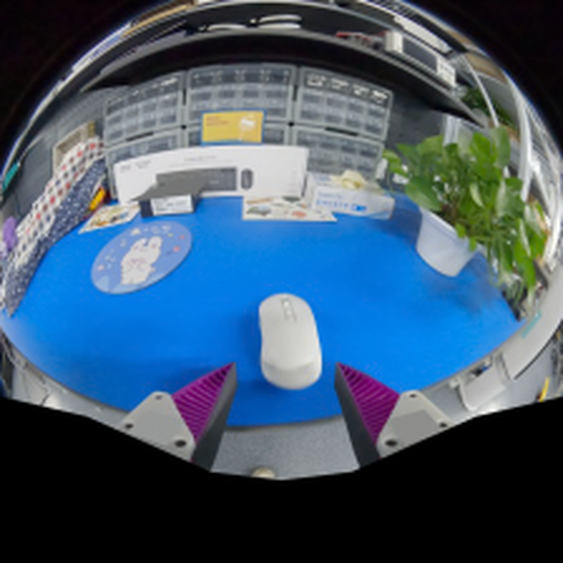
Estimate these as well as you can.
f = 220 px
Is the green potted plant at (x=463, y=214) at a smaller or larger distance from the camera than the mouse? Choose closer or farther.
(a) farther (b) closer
a

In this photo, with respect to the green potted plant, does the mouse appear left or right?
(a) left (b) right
a

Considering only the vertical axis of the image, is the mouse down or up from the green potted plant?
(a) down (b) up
a

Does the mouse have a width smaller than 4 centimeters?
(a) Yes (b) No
b

